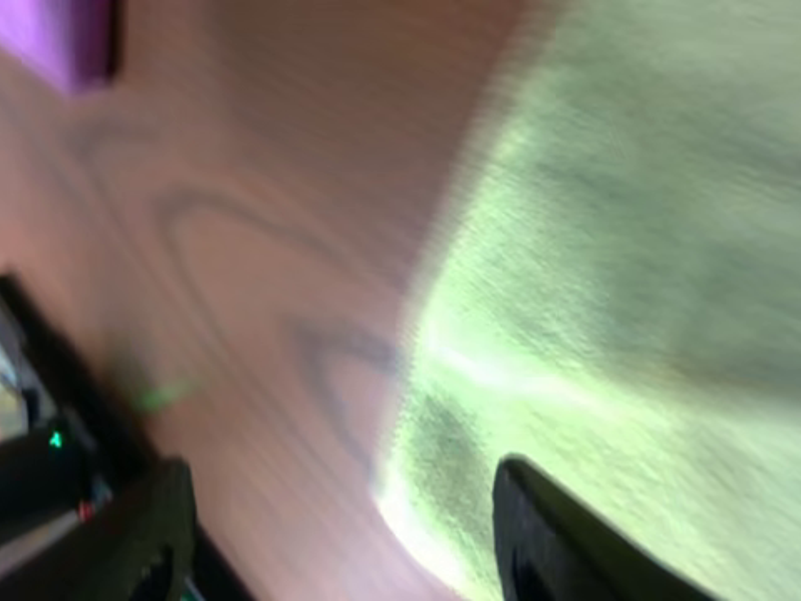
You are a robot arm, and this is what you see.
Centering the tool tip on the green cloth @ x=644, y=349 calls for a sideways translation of 7 centimeters right.
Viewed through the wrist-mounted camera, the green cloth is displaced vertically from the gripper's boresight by 1 centimeter up.
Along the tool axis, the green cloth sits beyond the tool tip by 4 centimeters.
